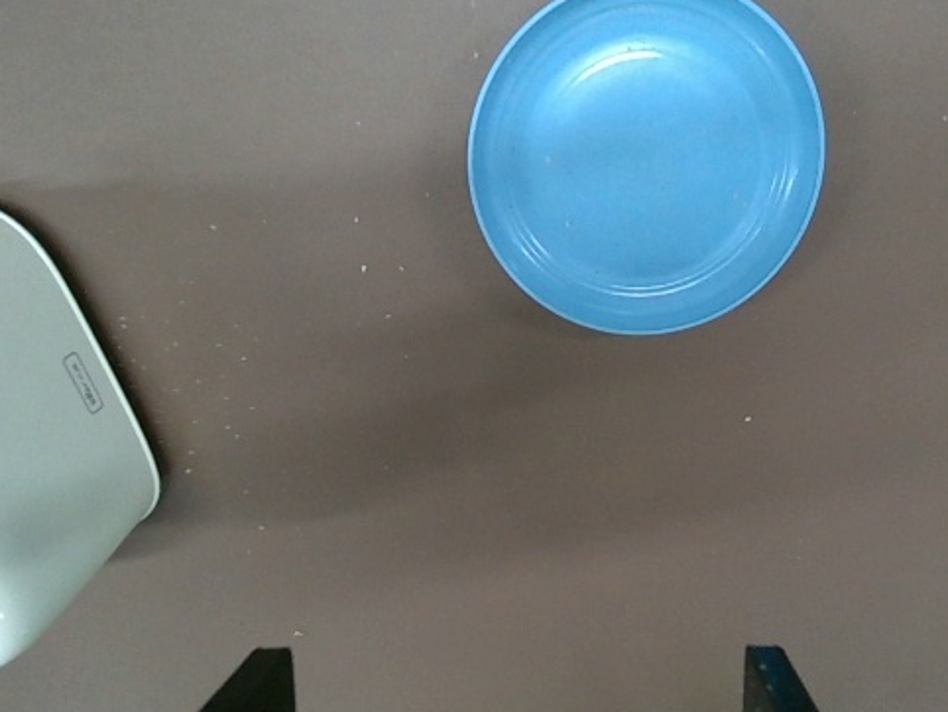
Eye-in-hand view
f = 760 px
<question>Answer right or left: which side of the toaster is the gripper on in the image?</question>
<answer>right</answer>
<question>Looking at this image, is the blue plate located at x=646, y=150 placed to the right or the left of the toaster?</question>
<answer>right</answer>
<question>Relative to the photo, should the blue plate located at x=646, y=150 be pushed down or up so it arrives at the toaster?</question>
<answer>down</answer>
<question>Does 67 cm of forward motion undershoot the blue plate located at x=646, y=150, in terms of where the gripper's fingertips end up?</question>
<answer>nope</answer>
